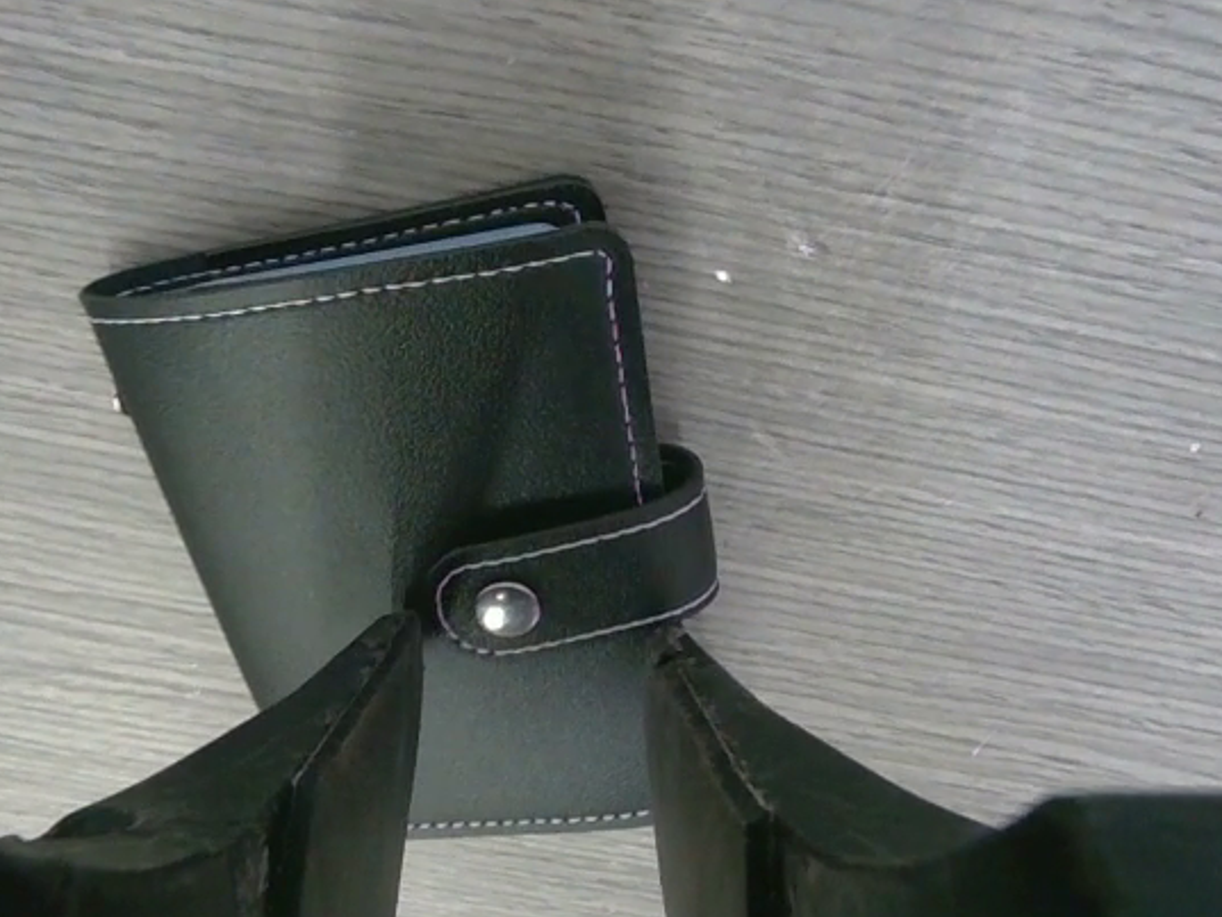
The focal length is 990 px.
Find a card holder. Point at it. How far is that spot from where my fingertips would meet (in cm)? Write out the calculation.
Where the fingertips would meet: at (528, 644), depth ~ 14.9 cm
Card holder: at (381, 369), depth ~ 13.2 cm
Forward = object depth - fingertip depth = 13.2 - 14.9 = -1.7 cm
Right of the fingertips ~ -1.9 cm
Down from the fingertips ~ -3.9 cm
Total distance = sqrt(forward**2 + right**2 + down**2) = sqrt((-1.7)**2 + (-1.9)**2 + (-3.9)**2) = 4.7 cm
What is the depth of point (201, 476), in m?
0.143
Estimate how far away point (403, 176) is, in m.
0.135
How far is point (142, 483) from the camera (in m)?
0.164
